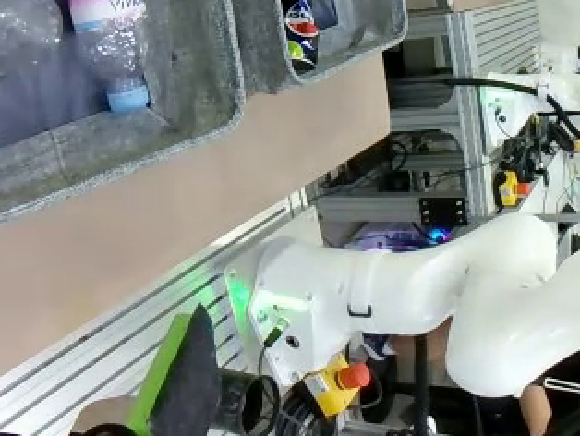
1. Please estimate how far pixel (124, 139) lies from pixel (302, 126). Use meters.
About 0.290m apart.
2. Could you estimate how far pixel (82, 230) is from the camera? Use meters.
The depth is 0.522m.
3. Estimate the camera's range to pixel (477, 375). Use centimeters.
I'd say 72.5cm.
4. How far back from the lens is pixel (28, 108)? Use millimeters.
Maybe 464mm.
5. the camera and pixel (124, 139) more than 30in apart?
No.
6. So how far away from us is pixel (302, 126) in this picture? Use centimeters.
The camera is 78.2cm from pixel (302, 126).
